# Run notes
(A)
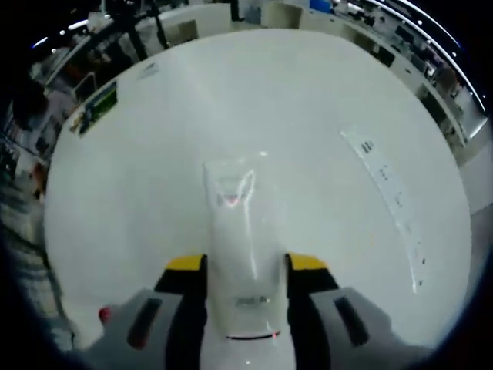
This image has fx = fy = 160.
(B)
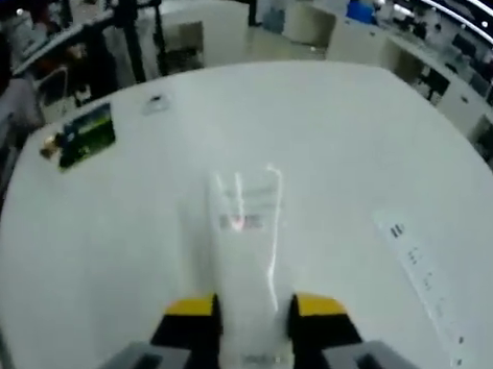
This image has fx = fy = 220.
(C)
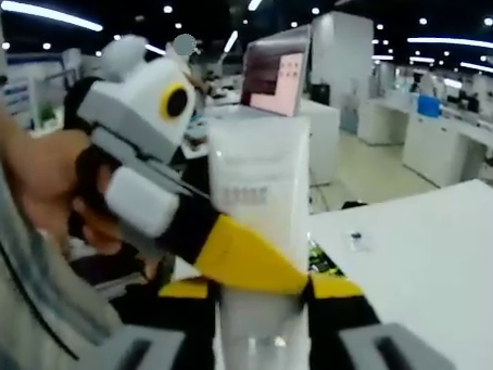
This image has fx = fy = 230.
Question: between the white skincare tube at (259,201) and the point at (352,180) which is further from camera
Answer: The point at (352,180)

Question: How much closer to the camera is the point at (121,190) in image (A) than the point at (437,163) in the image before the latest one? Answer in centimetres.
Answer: 16.9 cm

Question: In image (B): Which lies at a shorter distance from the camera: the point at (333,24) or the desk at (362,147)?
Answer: The desk at (362,147)

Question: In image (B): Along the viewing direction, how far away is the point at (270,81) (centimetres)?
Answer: 42.2 cm

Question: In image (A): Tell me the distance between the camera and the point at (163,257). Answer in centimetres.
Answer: 12.0 cm

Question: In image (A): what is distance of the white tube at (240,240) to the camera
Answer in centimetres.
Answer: 12.7 cm

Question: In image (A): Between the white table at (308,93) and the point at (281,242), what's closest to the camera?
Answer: The point at (281,242)

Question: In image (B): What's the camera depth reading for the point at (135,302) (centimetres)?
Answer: 16.6 cm

